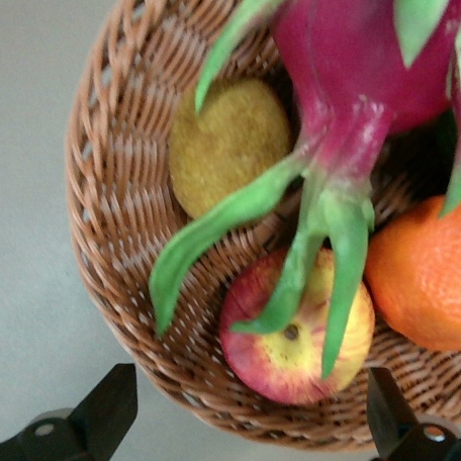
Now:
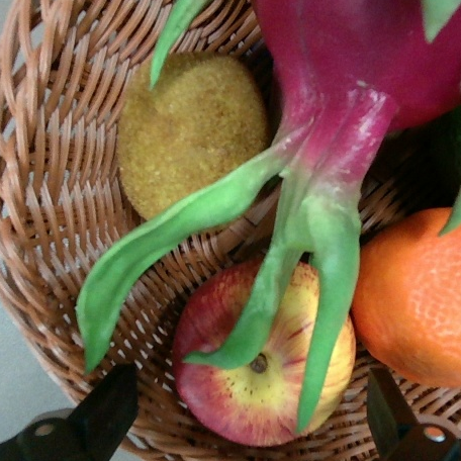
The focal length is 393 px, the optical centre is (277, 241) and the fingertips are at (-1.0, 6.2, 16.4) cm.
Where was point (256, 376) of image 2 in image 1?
[289, 344]
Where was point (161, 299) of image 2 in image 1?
[207, 287]
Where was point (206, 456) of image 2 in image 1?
[251, 414]
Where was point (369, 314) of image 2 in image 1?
[384, 289]
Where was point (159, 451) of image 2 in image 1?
[211, 409]
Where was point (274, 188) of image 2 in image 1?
[299, 187]
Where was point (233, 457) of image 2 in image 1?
[273, 416]
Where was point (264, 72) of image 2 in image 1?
[285, 87]
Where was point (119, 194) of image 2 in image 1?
[170, 198]
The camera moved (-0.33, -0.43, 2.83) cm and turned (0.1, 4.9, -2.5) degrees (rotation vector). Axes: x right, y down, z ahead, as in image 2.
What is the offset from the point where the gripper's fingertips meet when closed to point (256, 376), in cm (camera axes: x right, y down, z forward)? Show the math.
Same point in image 1: (289, 344)
Lens distortion: small
Without the rotation = (289, 344) rotated by (-0.1, -4.9, 2.5) degrees = (251, 345)
Parallax in y = 345 - 376 = -31 px
Pixels from centre = 345 - 241 = 104 px
Depth = (focal length · move down - pixels from centre · move ahead) / parallax = (393 · (-0.43) - 104 · 2.83) / (-31) = (-168.99 - 294.32) / (-31) = -463.31 / (-31) = 14.9 cm
Right of the camera = (x - centre x) · depth / focal length = (256 - 277) · 14.9 / 393 = -0.8 cm
Down from the camera = (y - centre y) · depth / focal length = (376 - 241) · 14.9 / 393 = 5.1 cm
From the fingertips = (right, down, depth) - fingertips = (-0.8, 5.1, 14.9) - (-1.0, 6.2, 16.4) = (0.2, -1.1, -1.5) cm
Would closing now pinch that exact spot? maybe
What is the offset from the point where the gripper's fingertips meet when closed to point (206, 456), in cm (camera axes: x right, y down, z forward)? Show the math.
Same point in image 1: (251, 414)
Lens distortion: small
Without the rotation = (251, 414) rotated by (-0.1, -4.9, 2.5) degrees = (209, 415)
Parallax in y = 415 - 456 = -41 px
Pixels from centre = 415 - 241 = 174 px
Depth = (focal length · move down - pixels from centre · move ahead) / parallax = (393 · (-0.43) - 174 · 2.83) / (-41) = (-168.99 - 492.42) / (-41) = -661.41 / (-41) = 16.1 cm
Right of the camera = (x - centre x) · depth / focal length = (206 - 277) · 16.1 / 393 = -2.9 cm
Down from the camera = (y - centre y) · depth / focal length = (456 - 241) · 16.1 / 393 = 8.8 cm
From the fingertips = (right, down, depth) - fingertips = (-2.9, 8.8, 16.1) - (-1.0, 6.2, 16.4) = (-1.9, 2.6, -0.3) cm
Would closing now pinch that exact spot? no
